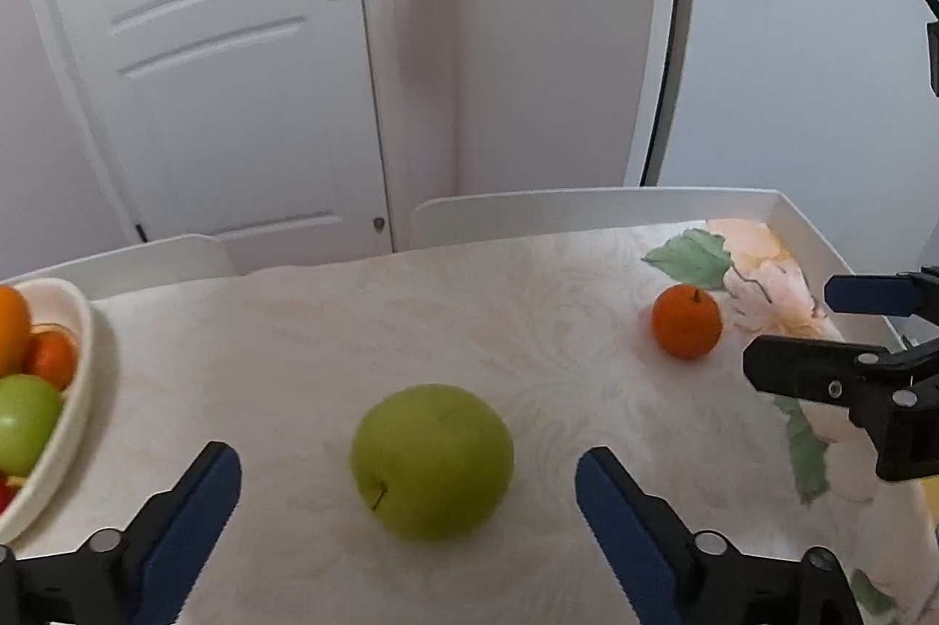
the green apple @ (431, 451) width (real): 5.0 cm
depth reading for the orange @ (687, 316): 18.3 cm
